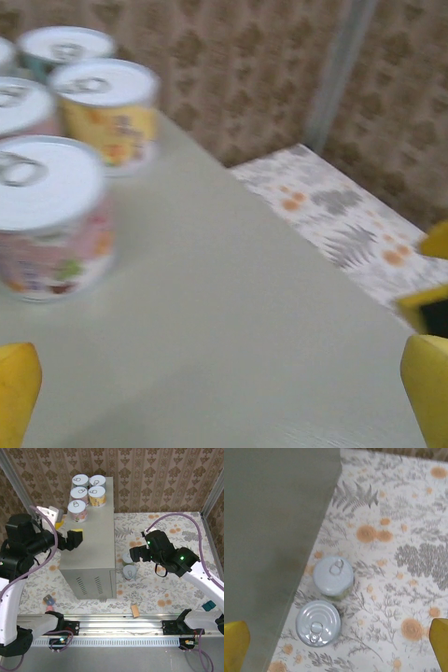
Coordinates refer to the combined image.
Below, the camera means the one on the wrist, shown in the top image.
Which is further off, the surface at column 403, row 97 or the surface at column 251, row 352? the surface at column 403, row 97
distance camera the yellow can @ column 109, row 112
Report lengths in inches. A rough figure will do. 10 inches
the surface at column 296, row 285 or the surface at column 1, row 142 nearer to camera the surface at column 1, row 142
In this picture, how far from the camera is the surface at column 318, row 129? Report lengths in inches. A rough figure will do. 40 inches
